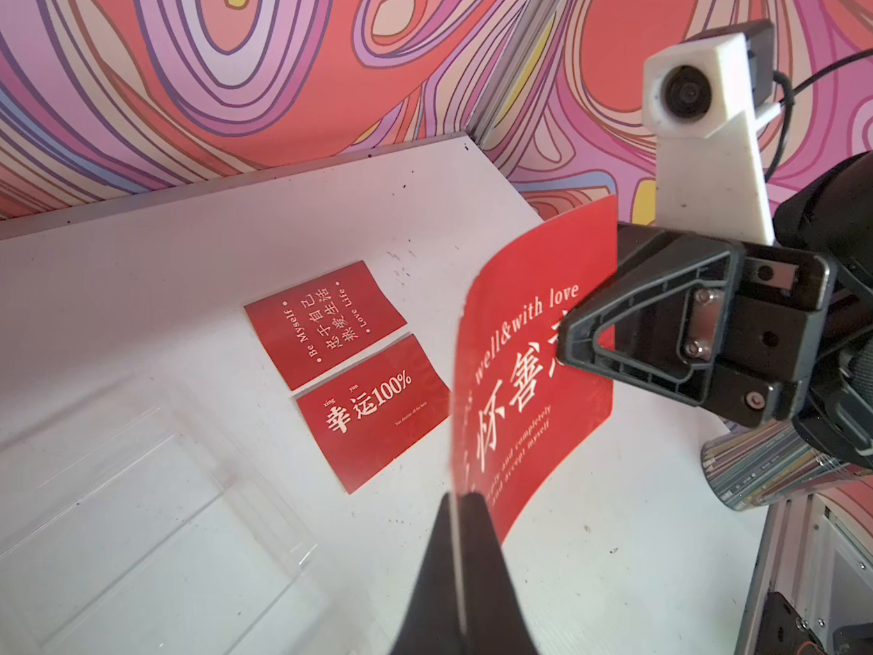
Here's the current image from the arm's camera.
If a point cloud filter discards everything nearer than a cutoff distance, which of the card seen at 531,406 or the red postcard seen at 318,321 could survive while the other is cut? The red postcard.
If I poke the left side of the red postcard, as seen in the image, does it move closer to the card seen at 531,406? Yes.
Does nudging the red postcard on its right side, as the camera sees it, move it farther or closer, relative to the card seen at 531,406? Farther.
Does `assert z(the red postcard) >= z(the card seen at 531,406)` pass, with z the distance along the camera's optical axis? Yes.
